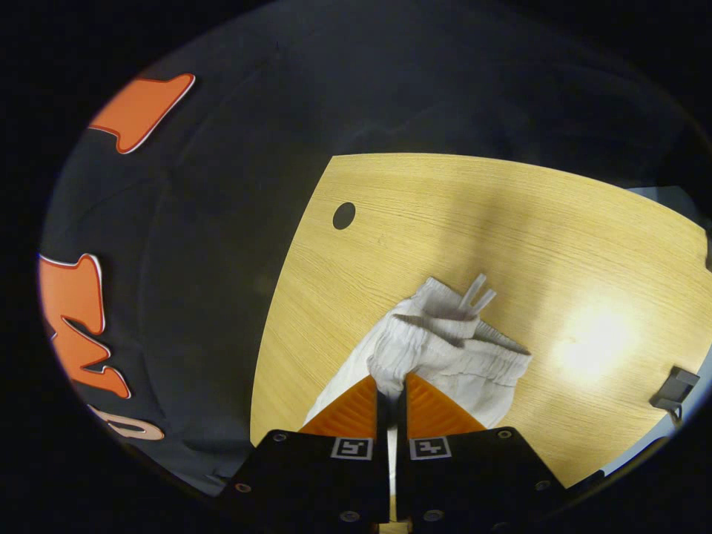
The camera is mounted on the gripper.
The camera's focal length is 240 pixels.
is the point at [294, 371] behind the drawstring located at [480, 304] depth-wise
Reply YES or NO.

YES.

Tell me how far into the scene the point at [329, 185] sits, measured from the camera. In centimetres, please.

Somewhere near 48.6 cm.

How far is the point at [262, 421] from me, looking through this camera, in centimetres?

The point at [262, 421] sits about 50.7 cm away.

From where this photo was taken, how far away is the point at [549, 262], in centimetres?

That's 18.5 cm.

